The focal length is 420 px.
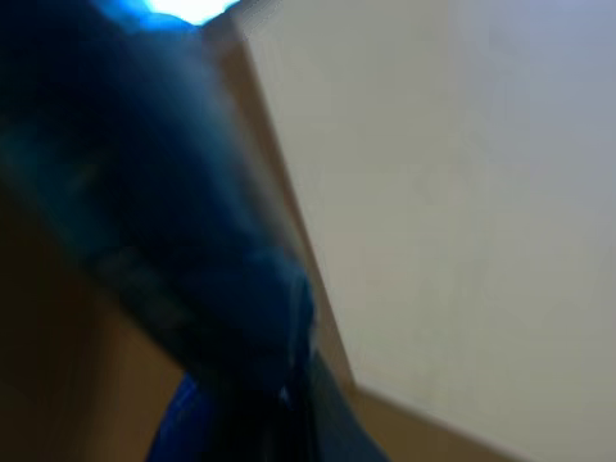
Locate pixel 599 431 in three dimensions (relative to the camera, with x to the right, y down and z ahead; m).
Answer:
(0.299, 0.207, 0.447)

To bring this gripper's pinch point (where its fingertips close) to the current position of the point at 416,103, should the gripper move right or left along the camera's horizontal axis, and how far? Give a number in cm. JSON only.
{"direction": "right", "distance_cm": 6.5}

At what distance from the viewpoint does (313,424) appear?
6.2cm

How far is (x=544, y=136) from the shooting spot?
0.695ft

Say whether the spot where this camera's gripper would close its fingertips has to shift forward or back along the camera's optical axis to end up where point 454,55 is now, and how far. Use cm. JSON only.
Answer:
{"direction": "forward", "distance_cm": 10.4}

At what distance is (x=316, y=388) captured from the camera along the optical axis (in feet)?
0.240

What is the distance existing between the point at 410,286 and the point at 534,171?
0.187 m

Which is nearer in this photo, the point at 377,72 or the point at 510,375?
the point at 377,72

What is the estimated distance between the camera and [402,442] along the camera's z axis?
715 millimetres

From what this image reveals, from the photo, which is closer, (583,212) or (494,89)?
(494,89)

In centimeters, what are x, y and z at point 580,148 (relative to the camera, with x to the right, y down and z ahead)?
(13.1, -4.0, 20.9)

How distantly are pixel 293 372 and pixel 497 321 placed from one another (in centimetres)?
34.3

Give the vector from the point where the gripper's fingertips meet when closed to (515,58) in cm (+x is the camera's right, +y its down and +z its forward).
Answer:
(9.8, -11.1, 9.4)

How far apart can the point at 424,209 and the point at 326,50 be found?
129 mm

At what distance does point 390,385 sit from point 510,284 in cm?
41.6

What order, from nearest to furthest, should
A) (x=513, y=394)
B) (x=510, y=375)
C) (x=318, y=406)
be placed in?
(x=318, y=406), (x=510, y=375), (x=513, y=394)

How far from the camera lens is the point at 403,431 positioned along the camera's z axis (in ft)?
2.376

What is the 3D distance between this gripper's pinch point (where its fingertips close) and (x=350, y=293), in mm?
381

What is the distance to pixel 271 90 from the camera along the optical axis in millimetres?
274

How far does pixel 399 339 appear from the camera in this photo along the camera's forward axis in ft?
1.683

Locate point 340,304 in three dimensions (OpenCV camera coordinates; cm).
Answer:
(3.9, 9.0, 51.4)

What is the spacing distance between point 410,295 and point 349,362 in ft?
1.073

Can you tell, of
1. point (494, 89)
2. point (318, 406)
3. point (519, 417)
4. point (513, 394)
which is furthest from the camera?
point (519, 417)

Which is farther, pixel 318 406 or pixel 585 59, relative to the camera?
pixel 585 59

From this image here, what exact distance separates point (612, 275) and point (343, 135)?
187mm

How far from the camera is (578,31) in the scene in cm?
16.9

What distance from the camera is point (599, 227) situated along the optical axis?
9.46 inches
